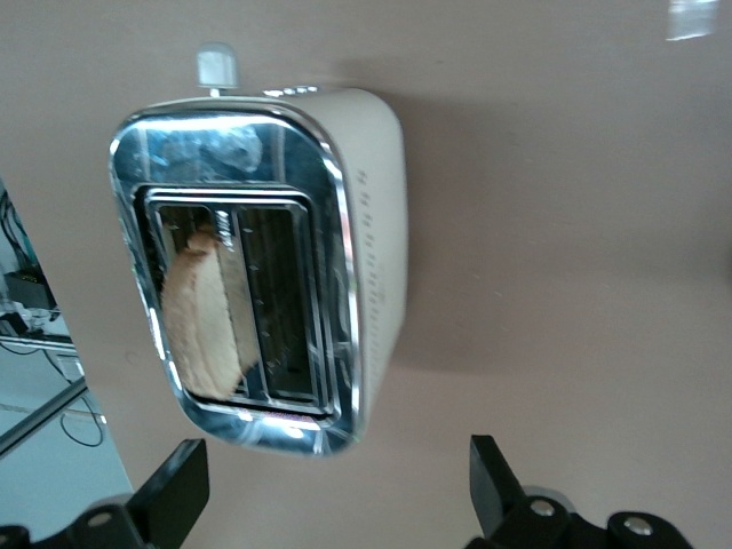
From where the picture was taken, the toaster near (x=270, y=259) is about 279 mm away.
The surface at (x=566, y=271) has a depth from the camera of 408 mm.
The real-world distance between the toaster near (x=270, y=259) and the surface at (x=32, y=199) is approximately 417 mm.
